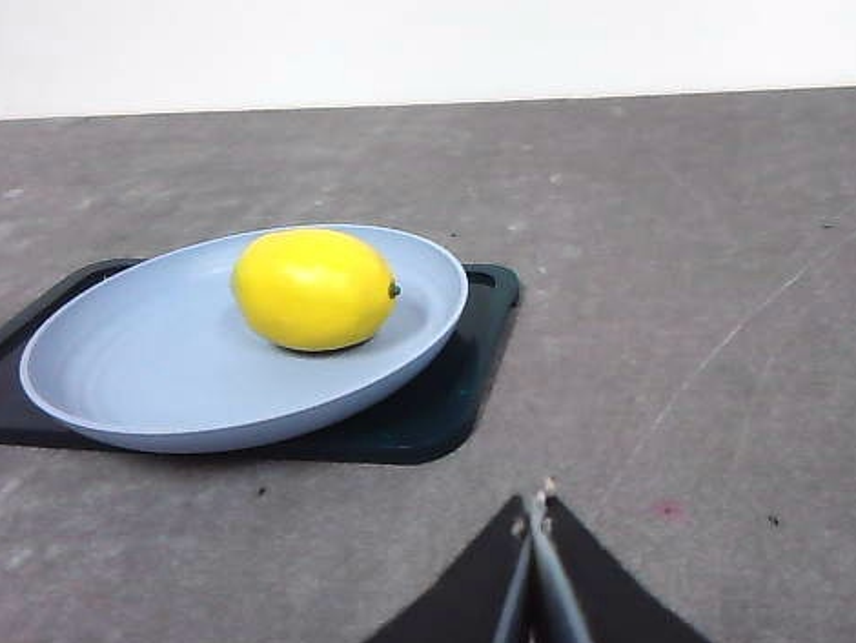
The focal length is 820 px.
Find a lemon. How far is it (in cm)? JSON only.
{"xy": [314, 288], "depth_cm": 36.1}
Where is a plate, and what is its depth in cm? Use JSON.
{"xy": [148, 365], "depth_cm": 39.5}
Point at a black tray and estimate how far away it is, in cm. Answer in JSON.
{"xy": [423, 419], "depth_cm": 35.0}
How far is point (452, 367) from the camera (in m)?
0.384
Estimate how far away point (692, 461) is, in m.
0.327
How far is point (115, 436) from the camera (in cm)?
31.6
